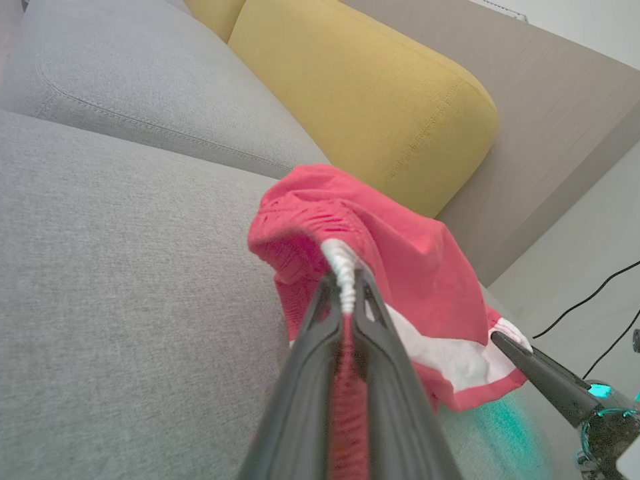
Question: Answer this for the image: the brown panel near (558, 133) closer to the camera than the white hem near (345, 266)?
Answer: No.

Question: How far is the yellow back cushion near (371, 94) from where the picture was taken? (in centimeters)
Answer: 79.0 cm.

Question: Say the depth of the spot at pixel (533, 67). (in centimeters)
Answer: 81.4 cm.

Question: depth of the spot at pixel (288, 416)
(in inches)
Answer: 2.4 in.

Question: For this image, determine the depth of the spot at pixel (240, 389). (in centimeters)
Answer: 16.6 cm.

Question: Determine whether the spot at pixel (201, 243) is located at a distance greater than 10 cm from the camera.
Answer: Yes.

